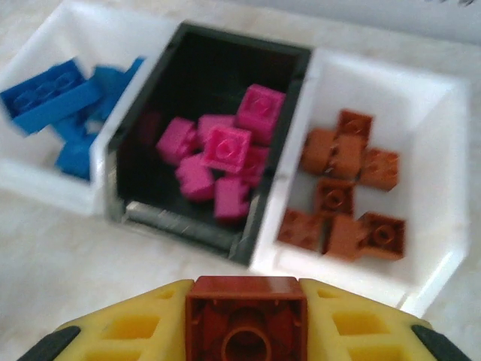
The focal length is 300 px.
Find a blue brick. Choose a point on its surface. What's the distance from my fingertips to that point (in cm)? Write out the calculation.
Where the fingertips would meet: pixel (242, 295), depth ≈ 9.3 cm
Blue brick: pixel (58, 92), depth ≈ 22.2 cm
Forward = object depth − fingertip depth = 22.2 − 9.3 = 12.9 cm
Right of the fingertips ≈ -13.8 cm
Down from the fingertips ≈ -10.5 cm
Total distance = √(forward² + right² + down²) = √(12.9² + (-13.8)² + (-10.5)²) = 21.6 cm
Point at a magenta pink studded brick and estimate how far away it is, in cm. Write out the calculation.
Position in the image: (177, 143)
Edge pixels: (166, 161), (191, 122)
Span in the image = √((191 − 166)² + (161 − 122)²) = 46 px
Actual span ≈ 4.3 cm
Distance = focal length × actual span / span in the image = 300 × 4.3 / 46 = 28.0 cm
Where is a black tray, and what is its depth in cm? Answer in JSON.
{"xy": [206, 69], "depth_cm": 28.4}
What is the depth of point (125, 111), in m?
0.22
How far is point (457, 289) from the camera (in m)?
0.24
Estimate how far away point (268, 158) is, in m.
0.20
